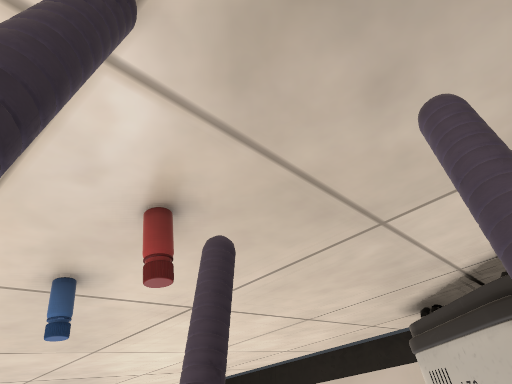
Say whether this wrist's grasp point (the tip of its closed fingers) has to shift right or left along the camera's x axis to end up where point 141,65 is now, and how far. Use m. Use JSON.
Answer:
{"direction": "left", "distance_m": 0.054}

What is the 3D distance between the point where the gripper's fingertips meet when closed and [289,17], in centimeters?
5.7

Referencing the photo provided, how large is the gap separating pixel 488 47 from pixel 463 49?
0.01 m

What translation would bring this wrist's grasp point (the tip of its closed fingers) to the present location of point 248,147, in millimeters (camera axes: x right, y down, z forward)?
(-6, -6, 81)

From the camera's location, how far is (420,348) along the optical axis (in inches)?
27.28

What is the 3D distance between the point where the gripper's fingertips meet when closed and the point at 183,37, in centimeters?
5.7

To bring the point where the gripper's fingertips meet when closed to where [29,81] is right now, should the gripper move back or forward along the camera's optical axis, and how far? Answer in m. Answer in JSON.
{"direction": "back", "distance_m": 0.083}

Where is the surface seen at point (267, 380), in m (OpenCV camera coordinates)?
(0.046, 0.760, 1.397)

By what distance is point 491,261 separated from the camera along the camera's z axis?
549mm

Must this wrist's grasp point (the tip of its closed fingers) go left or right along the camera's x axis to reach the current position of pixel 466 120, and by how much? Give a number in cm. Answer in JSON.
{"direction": "right", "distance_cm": 6.3}

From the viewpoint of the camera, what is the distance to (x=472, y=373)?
556 millimetres

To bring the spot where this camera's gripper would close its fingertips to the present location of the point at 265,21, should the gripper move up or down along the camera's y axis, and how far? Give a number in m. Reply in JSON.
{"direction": "up", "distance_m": 0.052}

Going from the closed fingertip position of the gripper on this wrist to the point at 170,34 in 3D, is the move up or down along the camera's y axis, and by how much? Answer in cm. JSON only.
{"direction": "up", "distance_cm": 4.6}

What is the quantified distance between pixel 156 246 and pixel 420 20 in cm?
20.5

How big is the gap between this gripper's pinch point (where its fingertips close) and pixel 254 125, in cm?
6.7

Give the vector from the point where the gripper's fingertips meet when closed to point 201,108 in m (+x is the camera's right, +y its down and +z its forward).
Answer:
(-0.031, -0.023, 0.048)

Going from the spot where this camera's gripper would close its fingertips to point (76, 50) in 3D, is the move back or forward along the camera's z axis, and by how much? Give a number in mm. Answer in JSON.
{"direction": "back", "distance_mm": 69}

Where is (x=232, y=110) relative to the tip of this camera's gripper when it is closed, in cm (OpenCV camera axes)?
(-1.5, -2.3, 5.2)

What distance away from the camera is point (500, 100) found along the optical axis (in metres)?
0.22

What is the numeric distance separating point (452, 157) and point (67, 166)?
20.2 centimetres
